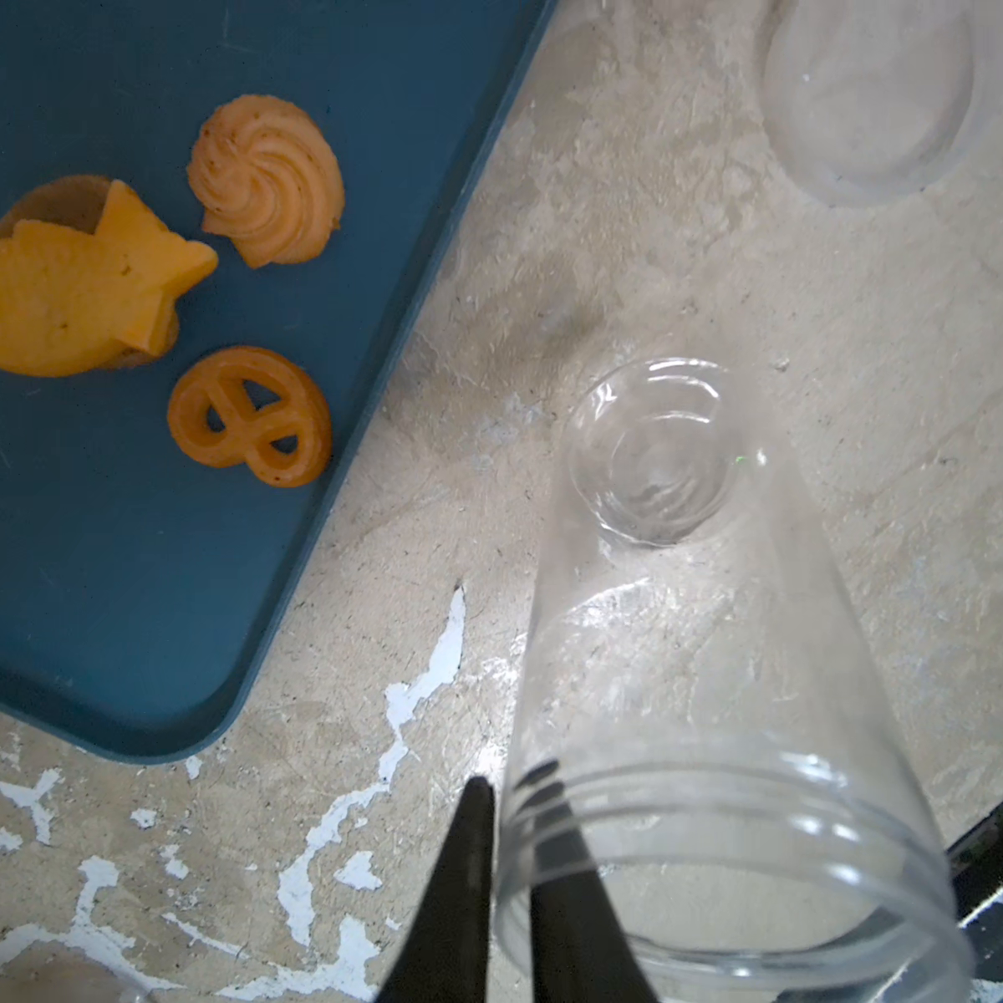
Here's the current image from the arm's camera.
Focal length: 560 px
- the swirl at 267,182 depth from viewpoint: 15.1 cm
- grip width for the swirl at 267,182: 3.8 cm
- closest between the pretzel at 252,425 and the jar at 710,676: the pretzel
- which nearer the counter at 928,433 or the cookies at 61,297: the cookies
